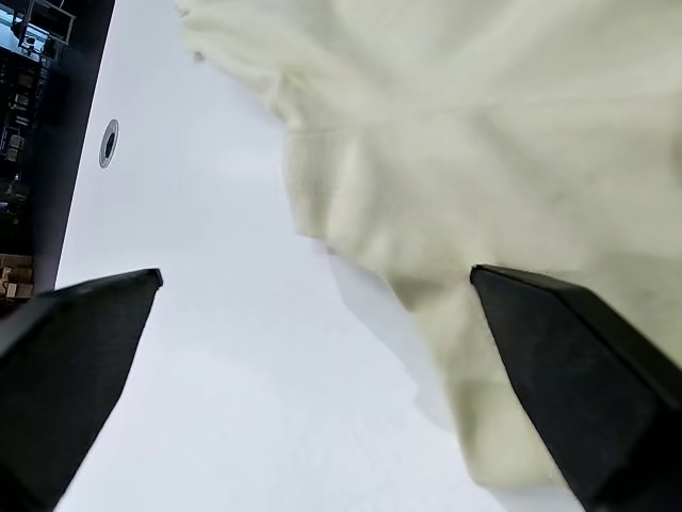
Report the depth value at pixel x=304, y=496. 13.8 cm.
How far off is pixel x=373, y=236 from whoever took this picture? 12.3 cm.
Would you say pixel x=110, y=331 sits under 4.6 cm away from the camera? No.
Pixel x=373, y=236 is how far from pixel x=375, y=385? 5.8 cm.
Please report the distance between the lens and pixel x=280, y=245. 17.0 cm.
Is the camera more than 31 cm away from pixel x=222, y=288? No.
